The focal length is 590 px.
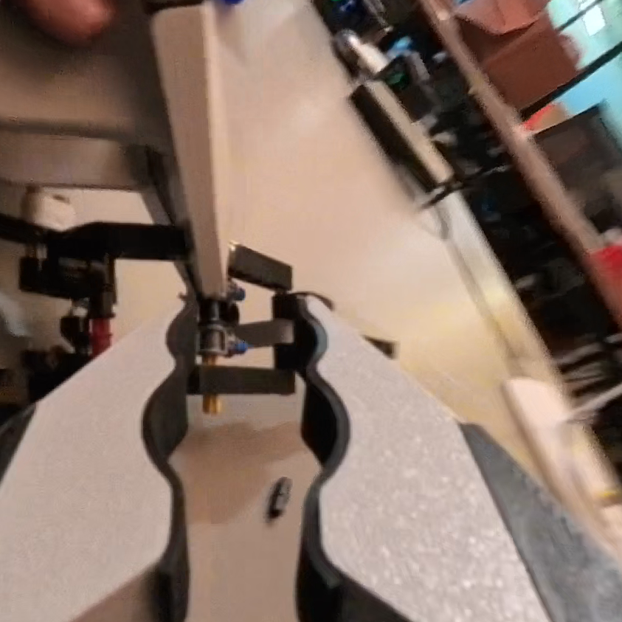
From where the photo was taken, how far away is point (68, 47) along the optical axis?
0.131 meters

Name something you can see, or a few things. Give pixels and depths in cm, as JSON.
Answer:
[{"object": "assembly", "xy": [123, 238], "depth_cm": 14.7}, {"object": "small black pin", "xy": [278, 495], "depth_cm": 20.6}]

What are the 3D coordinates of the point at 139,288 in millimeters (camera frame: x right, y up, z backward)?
(-63, 7, -210)

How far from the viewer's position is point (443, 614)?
0.065 m

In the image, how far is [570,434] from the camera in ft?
1.942

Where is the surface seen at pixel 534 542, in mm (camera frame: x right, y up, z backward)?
(27, -29, -75)

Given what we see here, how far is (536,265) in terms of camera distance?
6.979 ft

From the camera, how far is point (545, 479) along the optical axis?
49.0cm

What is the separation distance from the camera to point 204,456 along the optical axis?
19.2 centimetres

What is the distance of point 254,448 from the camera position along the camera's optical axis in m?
0.215

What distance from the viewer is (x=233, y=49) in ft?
1.392
